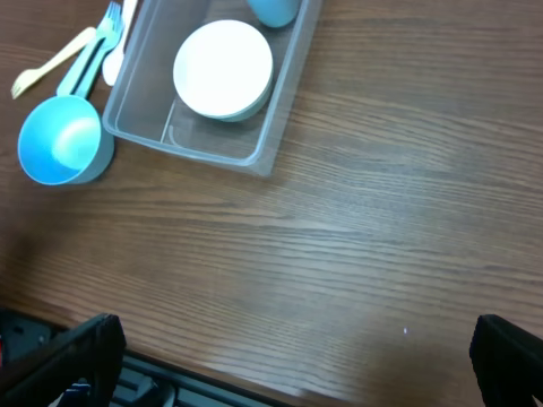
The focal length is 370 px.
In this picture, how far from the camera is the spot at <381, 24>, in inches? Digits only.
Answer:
18.0
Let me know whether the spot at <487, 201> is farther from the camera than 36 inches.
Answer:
No
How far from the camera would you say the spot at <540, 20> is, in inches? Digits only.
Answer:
16.2
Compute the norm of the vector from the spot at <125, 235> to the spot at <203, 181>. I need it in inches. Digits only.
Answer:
4.9
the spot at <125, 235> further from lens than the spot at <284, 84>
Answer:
Yes
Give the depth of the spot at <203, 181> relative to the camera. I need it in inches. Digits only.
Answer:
18.7
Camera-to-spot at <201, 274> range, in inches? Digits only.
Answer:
17.9
